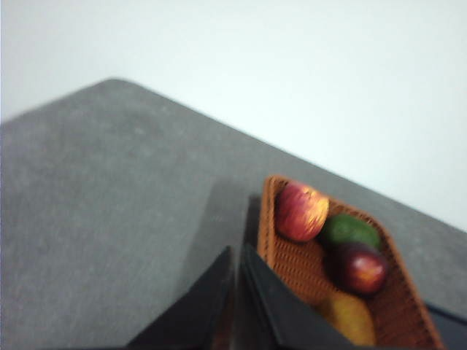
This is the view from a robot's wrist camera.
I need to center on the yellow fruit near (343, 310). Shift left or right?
right
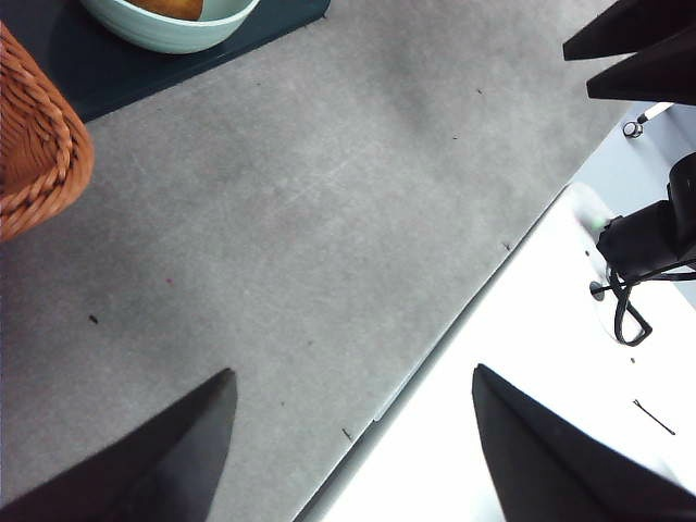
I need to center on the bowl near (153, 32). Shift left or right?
left
